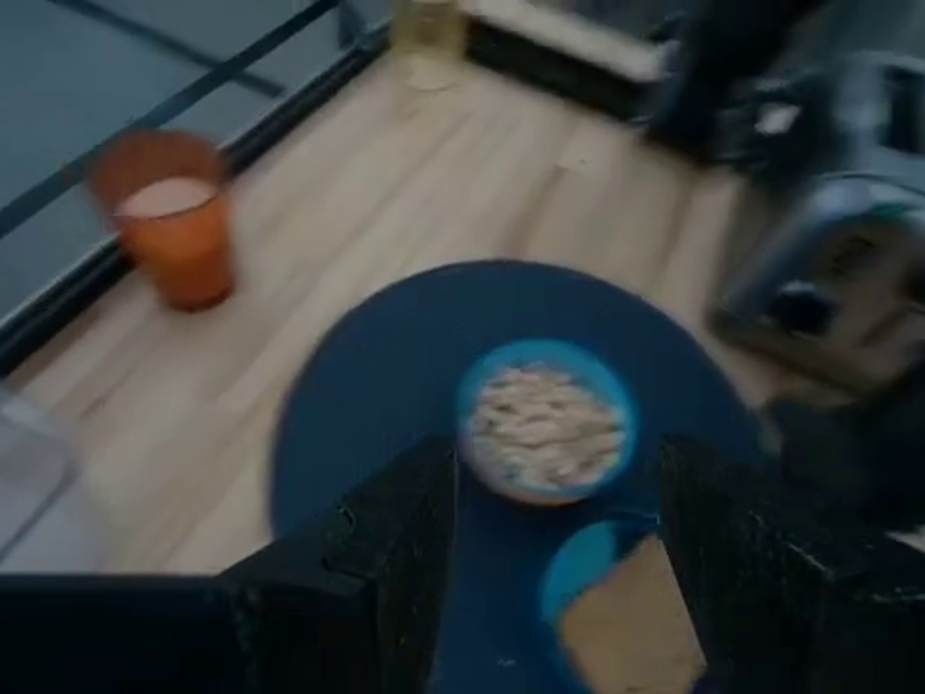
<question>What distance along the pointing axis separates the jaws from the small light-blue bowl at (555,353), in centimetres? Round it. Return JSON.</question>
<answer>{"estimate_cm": 34}</answer>
